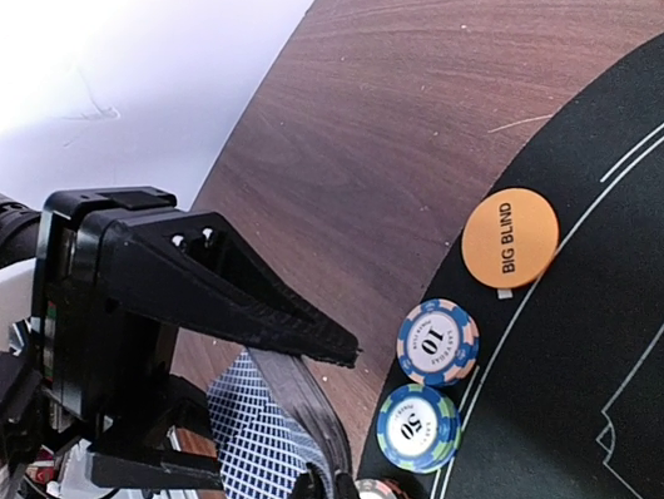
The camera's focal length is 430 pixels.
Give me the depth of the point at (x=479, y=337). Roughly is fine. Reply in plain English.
It's 18 cm away.
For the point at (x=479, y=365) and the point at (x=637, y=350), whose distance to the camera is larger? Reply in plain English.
The farther one is the point at (x=479, y=365).
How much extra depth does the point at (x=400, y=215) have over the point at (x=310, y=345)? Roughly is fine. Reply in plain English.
12 cm more distance.
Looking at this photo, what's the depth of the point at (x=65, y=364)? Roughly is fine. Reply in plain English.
11 cm from the camera.
